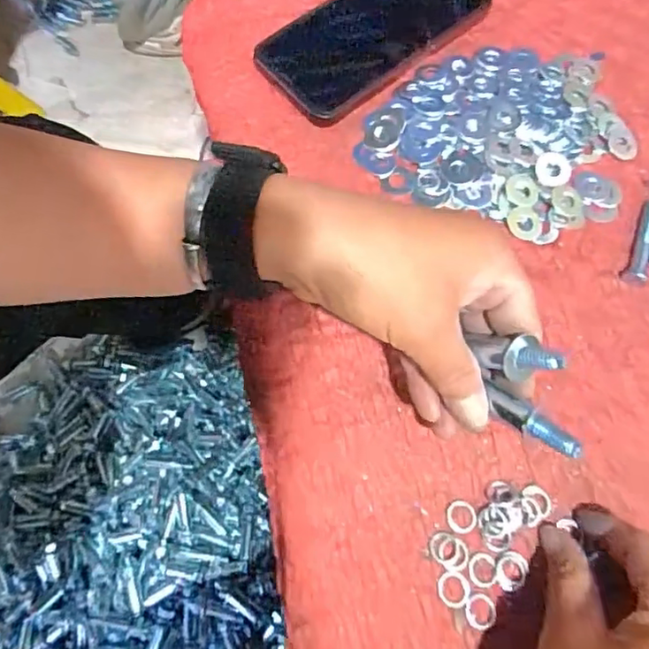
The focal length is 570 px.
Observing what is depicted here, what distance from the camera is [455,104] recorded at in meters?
0.361

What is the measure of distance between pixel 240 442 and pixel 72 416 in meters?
0.223

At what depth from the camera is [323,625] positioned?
11.71 inches

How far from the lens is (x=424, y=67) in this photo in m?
0.371

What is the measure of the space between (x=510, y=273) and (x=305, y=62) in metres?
0.211

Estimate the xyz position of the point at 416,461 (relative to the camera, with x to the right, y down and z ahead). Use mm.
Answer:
(45, 65, 312)

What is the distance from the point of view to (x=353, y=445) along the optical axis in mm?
311

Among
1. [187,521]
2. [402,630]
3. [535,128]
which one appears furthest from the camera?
[187,521]

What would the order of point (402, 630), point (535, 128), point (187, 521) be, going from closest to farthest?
point (402, 630) → point (535, 128) → point (187, 521)

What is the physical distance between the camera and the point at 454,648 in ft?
0.969

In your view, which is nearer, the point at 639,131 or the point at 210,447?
the point at 639,131

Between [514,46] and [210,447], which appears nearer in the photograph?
[514,46]

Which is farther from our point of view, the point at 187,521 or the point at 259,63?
the point at 187,521

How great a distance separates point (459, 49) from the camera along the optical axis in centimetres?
37.8

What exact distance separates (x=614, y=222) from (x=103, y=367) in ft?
2.045

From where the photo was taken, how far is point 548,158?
352 mm

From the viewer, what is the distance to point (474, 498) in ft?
1.028

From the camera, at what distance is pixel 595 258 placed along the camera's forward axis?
0.343 metres

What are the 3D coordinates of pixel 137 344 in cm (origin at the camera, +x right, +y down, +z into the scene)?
(-25.0, 2.0, 76.2)

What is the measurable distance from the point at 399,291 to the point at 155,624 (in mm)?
547

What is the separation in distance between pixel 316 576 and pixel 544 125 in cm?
29.1

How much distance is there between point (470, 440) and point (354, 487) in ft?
0.214

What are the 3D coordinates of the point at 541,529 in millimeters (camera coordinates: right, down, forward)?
(104, 94, 309)
